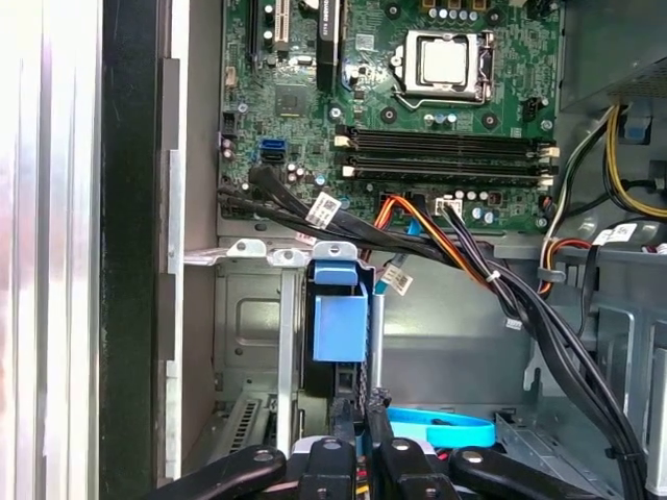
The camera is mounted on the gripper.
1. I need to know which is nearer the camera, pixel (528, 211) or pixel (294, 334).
Pretty sure it's pixel (294, 334).
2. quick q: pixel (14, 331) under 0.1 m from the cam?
no
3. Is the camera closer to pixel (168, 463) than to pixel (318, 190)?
yes
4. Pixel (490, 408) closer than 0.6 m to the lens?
yes
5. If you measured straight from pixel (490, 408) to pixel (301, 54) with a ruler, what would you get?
~0.310 m
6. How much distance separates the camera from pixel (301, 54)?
Close to 0.294 m.
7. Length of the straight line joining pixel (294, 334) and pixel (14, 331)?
They're about 0.274 m apart.
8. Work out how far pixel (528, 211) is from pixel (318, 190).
0.160 m
